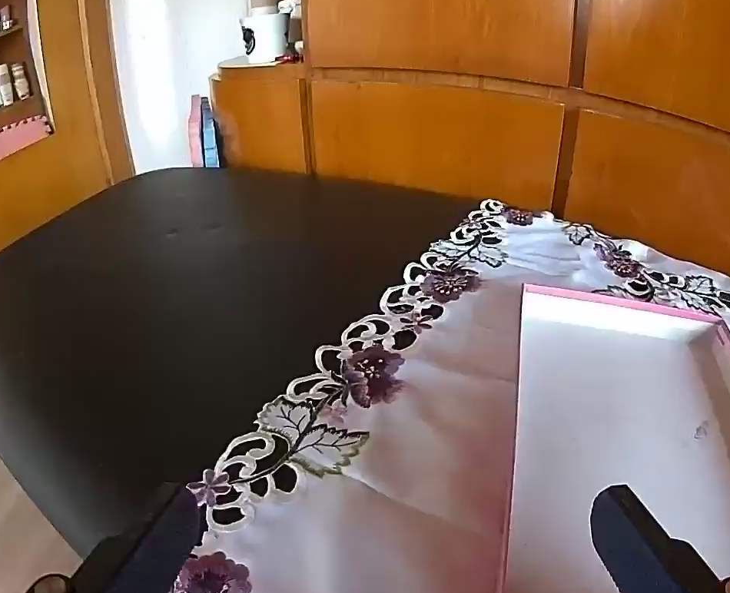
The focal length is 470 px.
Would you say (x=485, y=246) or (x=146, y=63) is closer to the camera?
(x=485, y=246)

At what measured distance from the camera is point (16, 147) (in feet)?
4.487

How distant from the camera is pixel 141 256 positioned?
1.733 ft

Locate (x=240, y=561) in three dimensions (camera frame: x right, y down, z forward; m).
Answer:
(-0.068, 0.136, 0.214)

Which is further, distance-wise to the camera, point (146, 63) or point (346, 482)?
point (146, 63)

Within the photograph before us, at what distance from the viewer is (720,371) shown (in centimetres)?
30.3

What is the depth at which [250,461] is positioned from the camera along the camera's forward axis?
27.2cm

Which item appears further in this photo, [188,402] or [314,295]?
[314,295]

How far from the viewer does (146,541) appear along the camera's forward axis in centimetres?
7.8

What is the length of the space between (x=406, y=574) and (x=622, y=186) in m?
0.520

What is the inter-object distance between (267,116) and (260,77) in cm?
7.2

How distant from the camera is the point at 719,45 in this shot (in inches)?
14.46

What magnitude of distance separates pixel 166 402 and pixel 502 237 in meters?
0.375

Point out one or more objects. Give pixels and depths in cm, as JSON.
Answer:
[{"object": "black table", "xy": [152, 303], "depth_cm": 43.7}]

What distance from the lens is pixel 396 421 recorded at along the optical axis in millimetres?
294

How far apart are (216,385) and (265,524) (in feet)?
0.423

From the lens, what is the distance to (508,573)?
0.647 feet

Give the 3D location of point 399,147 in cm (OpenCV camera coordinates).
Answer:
(4.7, -21.5, 65.4)
